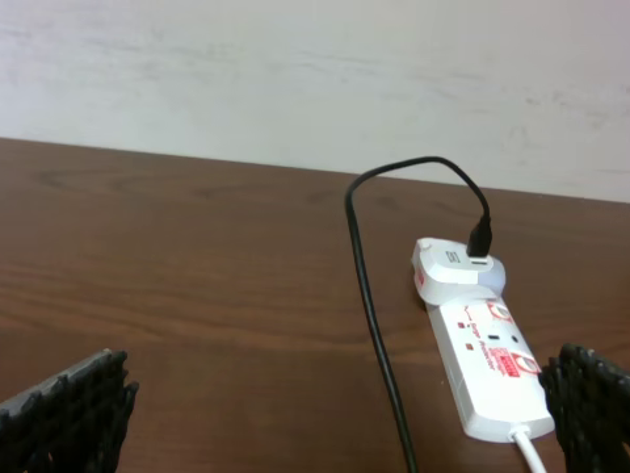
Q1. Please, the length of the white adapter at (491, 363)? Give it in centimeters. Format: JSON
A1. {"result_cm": 15.8}

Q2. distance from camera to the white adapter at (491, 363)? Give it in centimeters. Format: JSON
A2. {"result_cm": 30.2}

